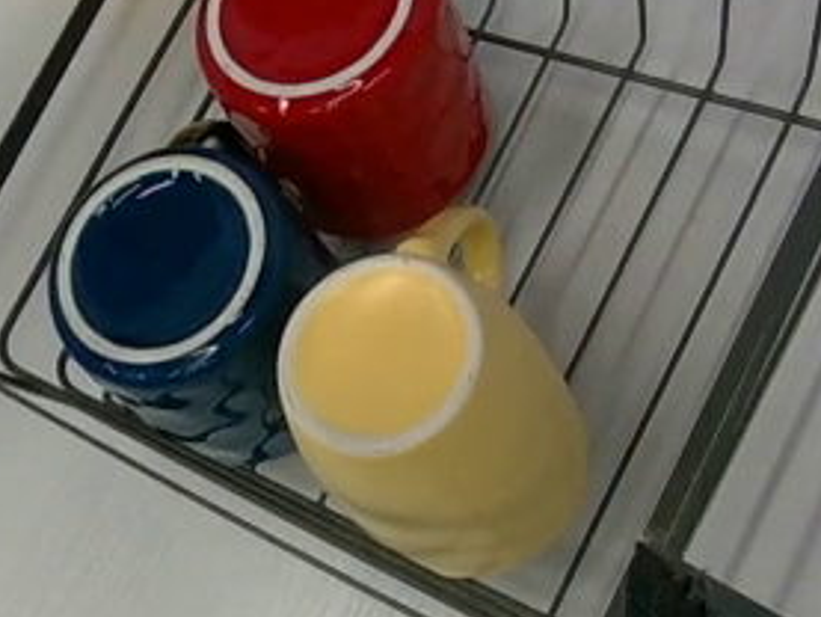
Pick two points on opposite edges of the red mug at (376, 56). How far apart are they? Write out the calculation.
Physical span ≈ 7.6 cm
Endpoints: (242, 124), (457, 17)
Span in the image = √((457 - 242)² + (124 - 17)²) = 240 px
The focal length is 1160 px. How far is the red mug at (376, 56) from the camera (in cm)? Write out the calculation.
Depth = focal length · physical span / span in the image = 1160 · 7.6 / 240 = 36.7 cm
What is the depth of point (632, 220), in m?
0.422
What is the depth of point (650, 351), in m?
0.405
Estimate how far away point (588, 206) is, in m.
0.430
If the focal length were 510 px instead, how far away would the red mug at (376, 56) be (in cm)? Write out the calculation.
Depth = focal length · physical span / span in the image = 510 · 7.6 / 240 = 16.1 cm
